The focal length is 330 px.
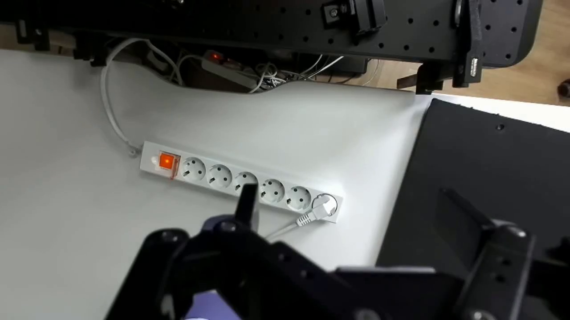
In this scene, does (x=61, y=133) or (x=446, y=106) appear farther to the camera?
(x=61, y=133)

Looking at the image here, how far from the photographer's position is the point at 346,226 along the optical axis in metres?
0.56

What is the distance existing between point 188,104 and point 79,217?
0.28 m

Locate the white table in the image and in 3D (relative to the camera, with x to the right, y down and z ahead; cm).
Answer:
[89,245], at (-35.2, 14.9, 58.1)

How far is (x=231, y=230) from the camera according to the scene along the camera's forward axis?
11.3 cm

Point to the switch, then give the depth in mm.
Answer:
(167,161), 517 mm

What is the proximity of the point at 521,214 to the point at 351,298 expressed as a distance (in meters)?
0.59

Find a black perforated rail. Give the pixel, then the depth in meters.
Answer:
(289,22), 0.384 meters

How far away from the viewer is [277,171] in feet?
1.79

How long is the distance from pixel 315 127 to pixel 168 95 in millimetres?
243

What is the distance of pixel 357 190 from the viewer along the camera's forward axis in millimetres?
548

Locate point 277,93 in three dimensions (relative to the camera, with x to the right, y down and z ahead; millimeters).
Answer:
(-16, -109, 521)

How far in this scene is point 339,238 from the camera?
56.6 centimetres

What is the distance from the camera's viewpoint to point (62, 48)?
1.679 ft

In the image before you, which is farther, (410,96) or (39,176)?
(39,176)

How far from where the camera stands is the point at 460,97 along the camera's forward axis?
0.51 m

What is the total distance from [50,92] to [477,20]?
620mm

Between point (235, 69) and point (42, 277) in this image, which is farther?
point (42, 277)

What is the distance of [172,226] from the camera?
1.868 feet

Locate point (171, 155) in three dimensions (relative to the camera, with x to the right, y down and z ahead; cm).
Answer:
(-18.2, -0.9, 51.4)
